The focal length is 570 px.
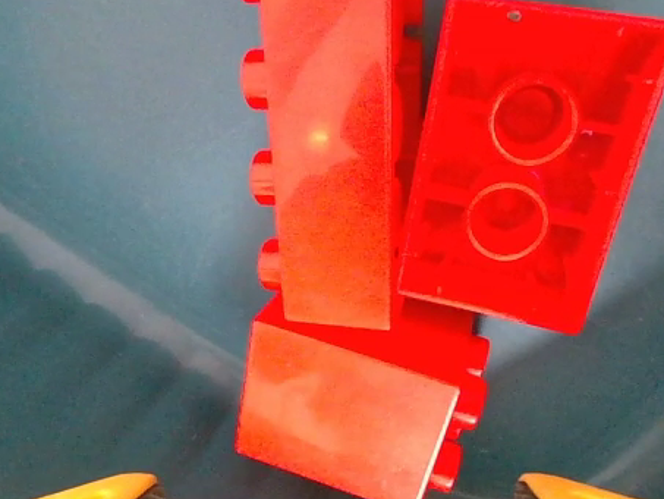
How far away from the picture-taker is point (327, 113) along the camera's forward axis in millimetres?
85

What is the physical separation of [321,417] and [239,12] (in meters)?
0.079

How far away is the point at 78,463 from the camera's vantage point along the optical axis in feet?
0.372

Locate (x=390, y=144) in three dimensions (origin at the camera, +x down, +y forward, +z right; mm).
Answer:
(-15, 84, 9)

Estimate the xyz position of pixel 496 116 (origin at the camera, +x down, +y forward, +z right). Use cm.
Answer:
(-2.0, 8.6, 2.4)

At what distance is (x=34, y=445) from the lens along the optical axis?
11.2 centimetres

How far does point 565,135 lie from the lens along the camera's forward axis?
0.279ft

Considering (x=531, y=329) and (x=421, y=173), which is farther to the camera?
(x=531, y=329)

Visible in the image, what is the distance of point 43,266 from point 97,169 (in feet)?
0.101

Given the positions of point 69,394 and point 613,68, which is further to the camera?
point 69,394

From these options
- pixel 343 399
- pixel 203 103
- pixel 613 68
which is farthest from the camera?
pixel 203 103

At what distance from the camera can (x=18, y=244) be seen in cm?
14.5

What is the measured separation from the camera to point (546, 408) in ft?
0.405

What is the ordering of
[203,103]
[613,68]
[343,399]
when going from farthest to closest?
[203,103] → [343,399] → [613,68]

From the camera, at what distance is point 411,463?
101 mm

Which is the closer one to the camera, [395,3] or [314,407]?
[395,3]

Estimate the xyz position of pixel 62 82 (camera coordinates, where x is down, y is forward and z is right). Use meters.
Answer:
(-0.037, 0.131, -0.061)

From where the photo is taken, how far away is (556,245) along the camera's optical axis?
3.59 inches

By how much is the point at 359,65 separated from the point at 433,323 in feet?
0.163

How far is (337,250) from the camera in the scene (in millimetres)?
92

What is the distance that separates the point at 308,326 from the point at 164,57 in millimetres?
65

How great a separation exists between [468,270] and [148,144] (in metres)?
0.077
